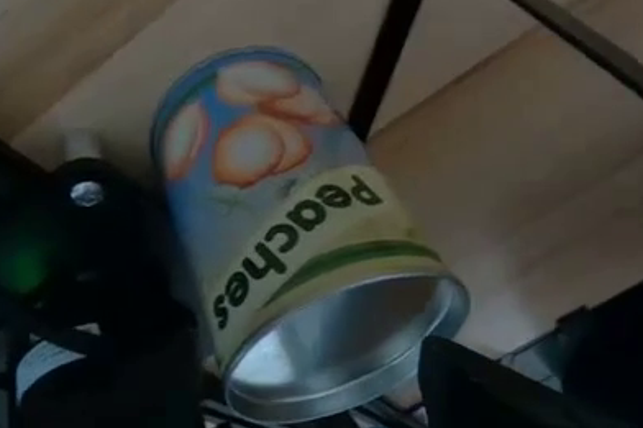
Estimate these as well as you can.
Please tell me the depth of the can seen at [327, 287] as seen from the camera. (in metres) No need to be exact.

0.12

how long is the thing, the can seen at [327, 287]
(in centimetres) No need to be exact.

12

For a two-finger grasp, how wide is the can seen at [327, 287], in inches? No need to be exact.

2

